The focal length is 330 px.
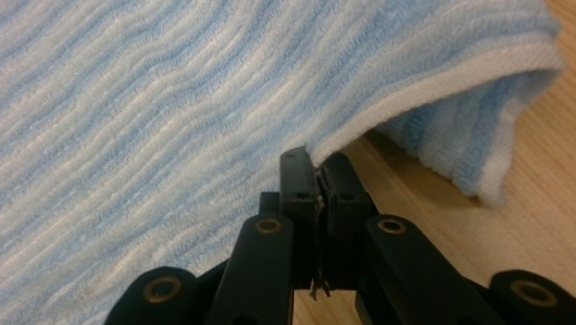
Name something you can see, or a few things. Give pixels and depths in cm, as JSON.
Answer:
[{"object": "towel", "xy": [149, 94], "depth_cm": 12.8}]

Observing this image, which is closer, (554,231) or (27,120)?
(554,231)

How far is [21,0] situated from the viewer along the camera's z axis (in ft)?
0.50

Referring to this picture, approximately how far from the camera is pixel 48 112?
0.14 m

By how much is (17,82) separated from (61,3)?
43 millimetres

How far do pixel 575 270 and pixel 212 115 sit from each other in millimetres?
135

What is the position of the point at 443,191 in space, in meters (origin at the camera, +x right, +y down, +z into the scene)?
(0.056, 0.010, 0.118)

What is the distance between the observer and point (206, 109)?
12.5cm

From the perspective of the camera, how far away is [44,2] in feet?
0.50

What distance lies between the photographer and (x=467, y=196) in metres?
0.12

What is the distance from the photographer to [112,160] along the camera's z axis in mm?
135

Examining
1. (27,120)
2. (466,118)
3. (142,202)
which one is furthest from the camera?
(27,120)

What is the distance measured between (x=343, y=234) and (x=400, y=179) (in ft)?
0.17

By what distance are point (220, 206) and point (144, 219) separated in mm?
28

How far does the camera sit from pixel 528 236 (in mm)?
112

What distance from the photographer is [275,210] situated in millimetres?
83

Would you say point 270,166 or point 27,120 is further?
point 27,120

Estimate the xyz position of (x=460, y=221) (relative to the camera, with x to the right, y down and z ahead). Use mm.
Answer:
(60, 21, 115)
